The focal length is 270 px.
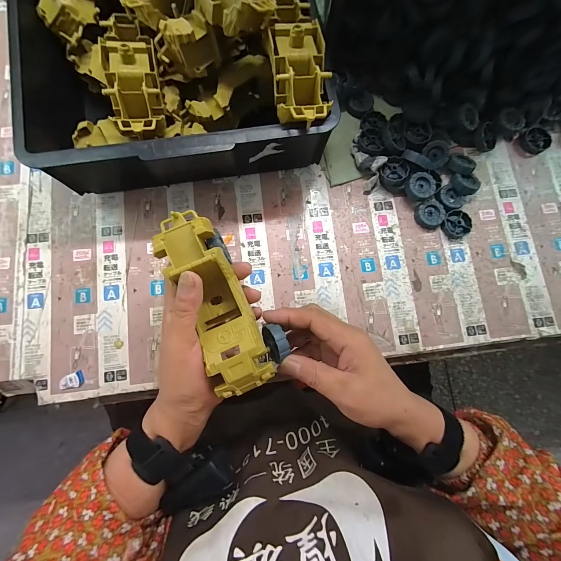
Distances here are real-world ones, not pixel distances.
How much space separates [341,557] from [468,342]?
295mm

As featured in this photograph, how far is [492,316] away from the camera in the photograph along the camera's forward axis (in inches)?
14.79

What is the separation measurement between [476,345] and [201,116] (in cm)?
47.1

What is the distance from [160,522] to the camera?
0.880 feet

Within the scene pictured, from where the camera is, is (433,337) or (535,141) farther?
(535,141)

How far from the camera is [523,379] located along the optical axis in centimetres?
96.8

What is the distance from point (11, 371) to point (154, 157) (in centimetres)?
32.0

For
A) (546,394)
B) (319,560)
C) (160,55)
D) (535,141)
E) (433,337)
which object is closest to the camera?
(319,560)

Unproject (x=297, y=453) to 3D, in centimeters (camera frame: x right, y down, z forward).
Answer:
(1.8, 18.9, 29.9)

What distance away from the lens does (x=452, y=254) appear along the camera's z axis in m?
0.391

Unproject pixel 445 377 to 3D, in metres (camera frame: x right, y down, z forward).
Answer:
(0.604, 0.356, 1.007)

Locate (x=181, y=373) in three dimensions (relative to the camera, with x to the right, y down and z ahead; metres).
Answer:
(-0.083, 0.077, 0.229)

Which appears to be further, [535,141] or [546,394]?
[546,394]

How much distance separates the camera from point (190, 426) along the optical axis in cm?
25.1

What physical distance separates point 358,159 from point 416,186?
9.0cm

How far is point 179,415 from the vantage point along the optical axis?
23.8cm

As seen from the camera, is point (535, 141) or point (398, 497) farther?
point (535, 141)

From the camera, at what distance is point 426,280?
0.383 meters

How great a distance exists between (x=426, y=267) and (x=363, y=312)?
0.112 meters

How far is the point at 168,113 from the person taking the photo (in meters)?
0.343

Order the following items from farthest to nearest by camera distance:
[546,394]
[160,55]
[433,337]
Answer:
[546,394]
[433,337]
[160,55]

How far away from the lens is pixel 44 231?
0.370m

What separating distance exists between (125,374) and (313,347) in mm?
241
